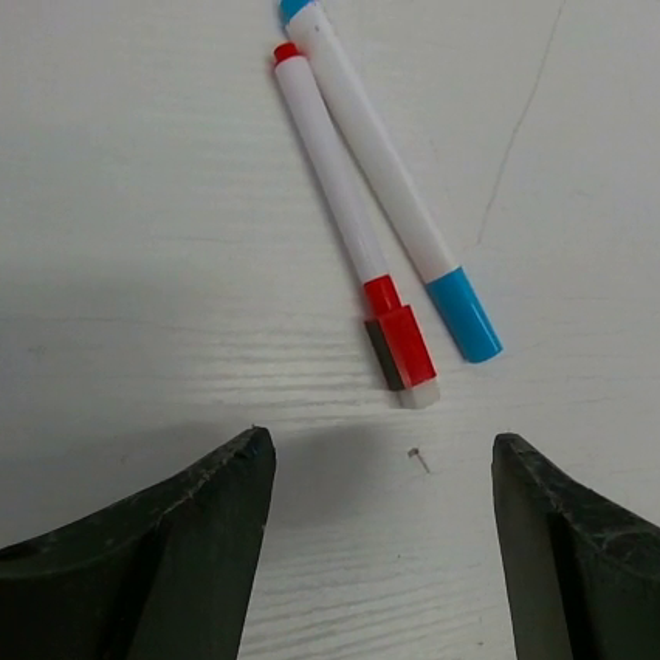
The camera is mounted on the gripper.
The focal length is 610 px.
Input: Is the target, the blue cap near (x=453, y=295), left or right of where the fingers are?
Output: right
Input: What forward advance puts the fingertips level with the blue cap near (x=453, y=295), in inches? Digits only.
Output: 2
